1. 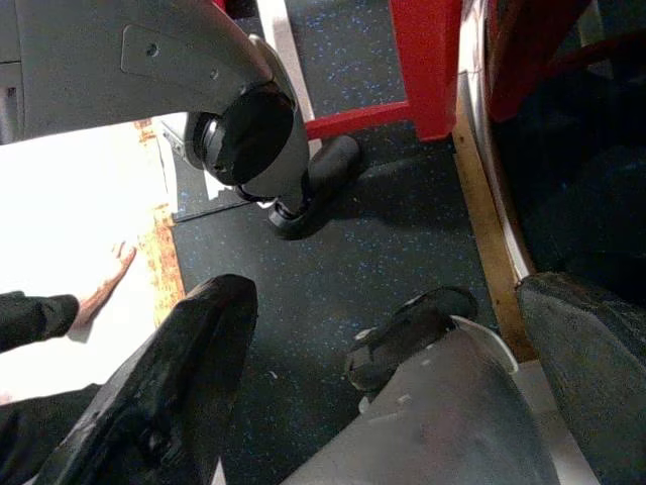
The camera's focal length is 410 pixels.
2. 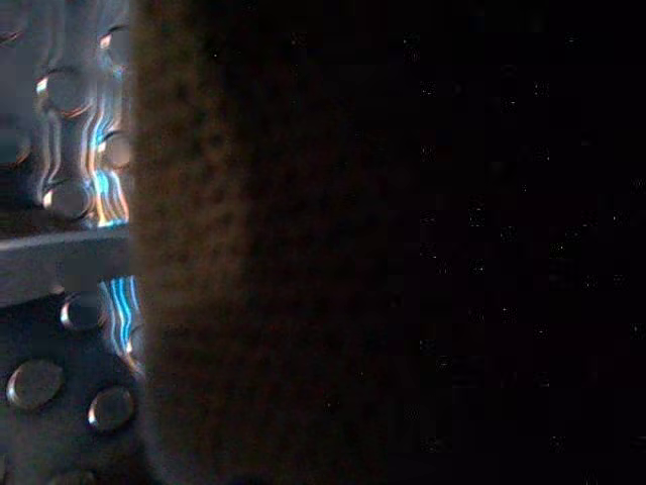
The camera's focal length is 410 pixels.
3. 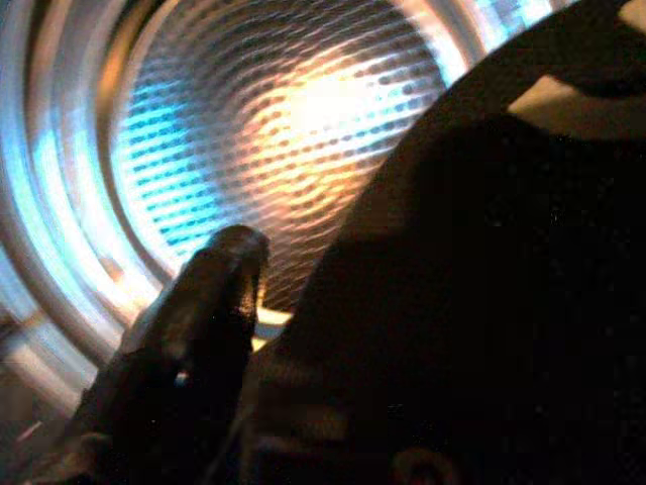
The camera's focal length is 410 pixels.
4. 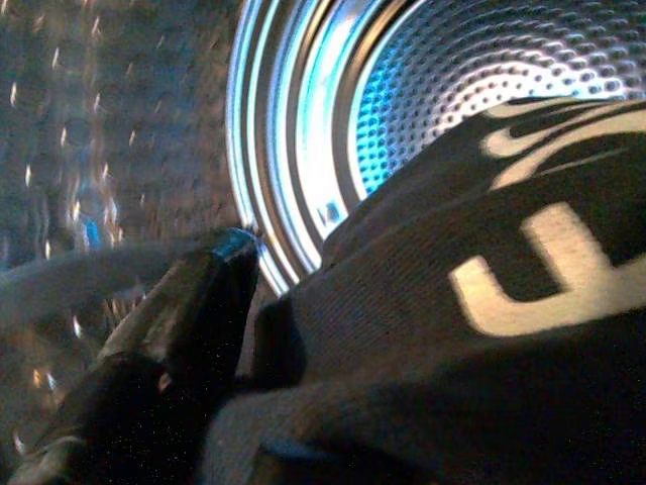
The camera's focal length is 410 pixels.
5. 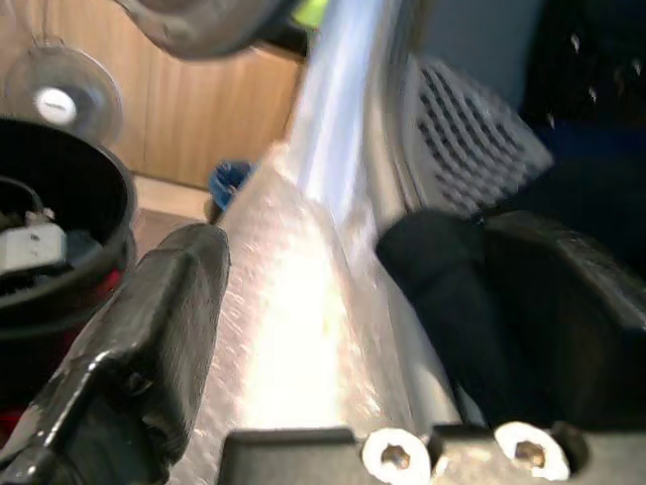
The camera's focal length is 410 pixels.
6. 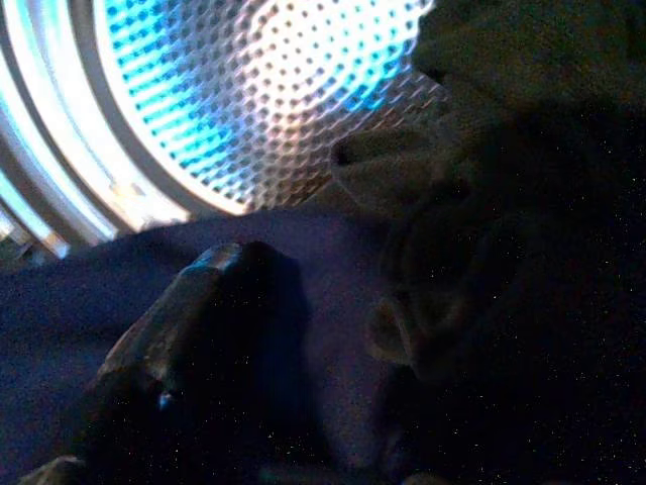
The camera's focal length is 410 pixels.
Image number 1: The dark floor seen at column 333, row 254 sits 67.2 cm from the camera.
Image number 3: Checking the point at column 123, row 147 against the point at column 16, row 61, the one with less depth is the point at column 16, row 61.
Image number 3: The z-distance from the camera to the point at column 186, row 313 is 7.1 cm.
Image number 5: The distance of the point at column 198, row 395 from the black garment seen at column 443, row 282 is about 5.7 cm.
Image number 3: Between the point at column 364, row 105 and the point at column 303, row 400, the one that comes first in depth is the point at column 303, row 400.
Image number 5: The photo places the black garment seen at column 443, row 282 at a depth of 9.3 cm.
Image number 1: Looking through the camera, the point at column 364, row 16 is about 66.6 cm away.
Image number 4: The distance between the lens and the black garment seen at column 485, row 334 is 6.4 cm.
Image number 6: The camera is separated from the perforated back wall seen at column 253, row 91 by 38.4 cm.
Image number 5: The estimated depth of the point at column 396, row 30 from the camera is 18.4 cm.
